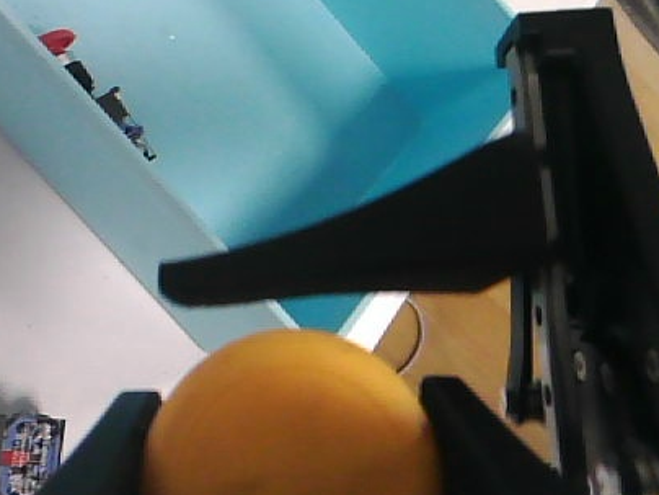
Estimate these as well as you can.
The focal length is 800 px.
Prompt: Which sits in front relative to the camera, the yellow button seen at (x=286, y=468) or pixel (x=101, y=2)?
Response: the yellow button seen at (x=286, y=468)

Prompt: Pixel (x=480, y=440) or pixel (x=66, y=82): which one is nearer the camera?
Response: pixel (x=480, y=440)

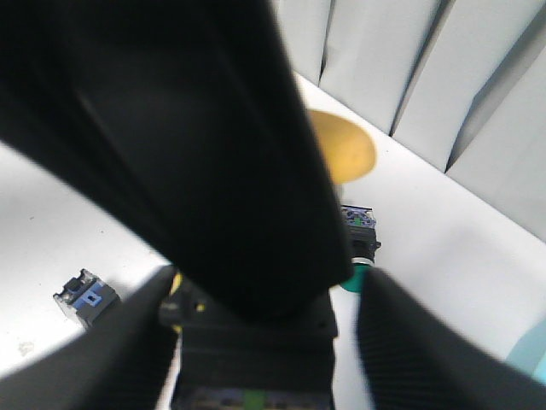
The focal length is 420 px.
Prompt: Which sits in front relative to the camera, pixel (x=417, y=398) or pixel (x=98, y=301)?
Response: pixel (x=417, y=398)

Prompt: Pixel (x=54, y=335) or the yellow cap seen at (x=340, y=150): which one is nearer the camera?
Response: the yellow cap seen at (x=340, y=150)

